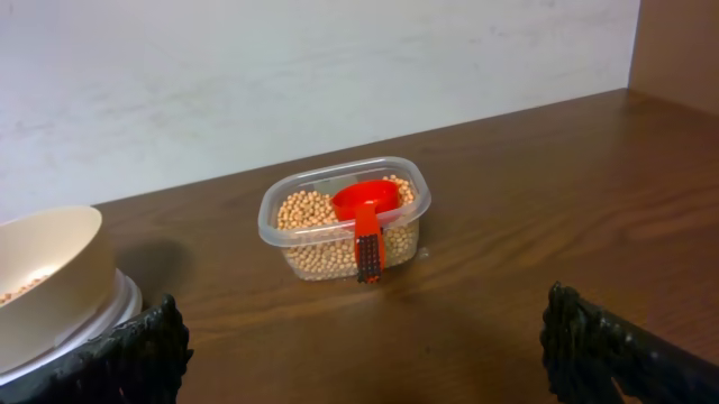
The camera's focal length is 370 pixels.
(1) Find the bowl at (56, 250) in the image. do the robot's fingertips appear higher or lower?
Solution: In the image, the robot's fingertips appear lower than the bowl at (56, 250).
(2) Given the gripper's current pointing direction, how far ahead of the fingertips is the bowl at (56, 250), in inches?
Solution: Ignoring sideways offset, the bowl at (56, 250) is ahead of the fingertips along the approach axis by 9.3 in.
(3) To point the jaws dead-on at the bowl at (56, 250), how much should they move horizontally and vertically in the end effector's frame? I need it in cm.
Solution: In the end effector's frame, pointing the fingers straight at the bowl at (56, 250) calls for a shift of 30.3 cm to the left and 12.6 cm down.
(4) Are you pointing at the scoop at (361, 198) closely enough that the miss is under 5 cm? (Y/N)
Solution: N
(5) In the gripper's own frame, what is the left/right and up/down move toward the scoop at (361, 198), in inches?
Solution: The alignment correction needed for the scoop at (361, 198) in the tool frame is 0.1 in to the right and 3.1 in down.
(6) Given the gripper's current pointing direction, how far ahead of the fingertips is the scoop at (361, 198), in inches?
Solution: Counting only the direction the gripper points, the scoop at (361, 198) is ahead of the jaw tips by 10.3 in.
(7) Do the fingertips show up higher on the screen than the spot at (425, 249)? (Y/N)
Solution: N.
